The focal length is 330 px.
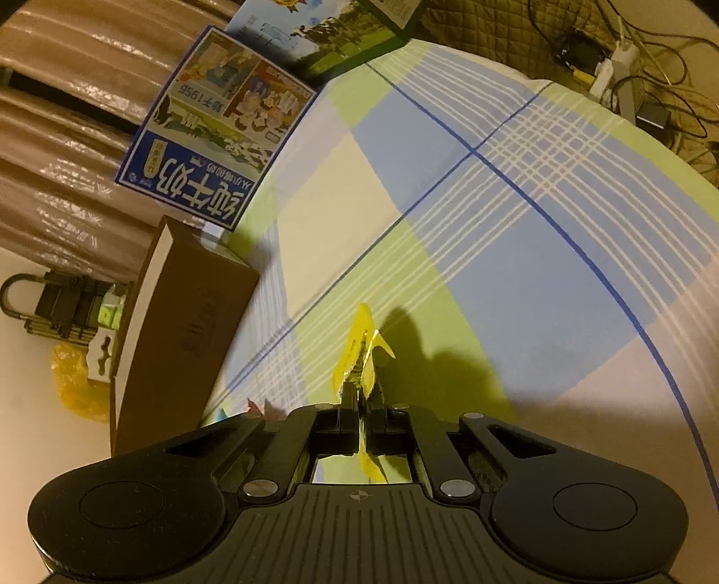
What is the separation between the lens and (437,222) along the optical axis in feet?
0.739

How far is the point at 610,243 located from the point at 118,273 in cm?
225.7

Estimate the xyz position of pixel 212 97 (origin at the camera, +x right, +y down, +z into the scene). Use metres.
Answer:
(-0.216, -0.315, 0.389)

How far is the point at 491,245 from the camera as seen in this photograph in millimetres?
188

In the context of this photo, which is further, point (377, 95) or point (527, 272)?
point (377, 95)

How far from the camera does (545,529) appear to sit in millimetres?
41

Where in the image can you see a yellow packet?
(359, 346)

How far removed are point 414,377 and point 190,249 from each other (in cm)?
27.6

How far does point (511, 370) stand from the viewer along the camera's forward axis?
0.521ft

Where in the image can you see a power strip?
(626, 66)

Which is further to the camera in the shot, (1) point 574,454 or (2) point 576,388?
(2) point 576,388

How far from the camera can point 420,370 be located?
0.201 metres

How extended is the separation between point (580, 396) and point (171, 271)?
1.232 ft

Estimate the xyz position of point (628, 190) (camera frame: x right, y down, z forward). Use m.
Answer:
(0.145, -0.065, 0.129)

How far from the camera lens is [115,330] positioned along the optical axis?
1434 millimetres

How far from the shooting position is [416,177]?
25.3 cm

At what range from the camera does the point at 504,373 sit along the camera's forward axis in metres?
0.161

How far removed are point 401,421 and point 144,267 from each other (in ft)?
1.882

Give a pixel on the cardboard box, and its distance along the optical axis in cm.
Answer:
[179,337], 35.8 cm

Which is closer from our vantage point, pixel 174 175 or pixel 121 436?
pixel 121 436
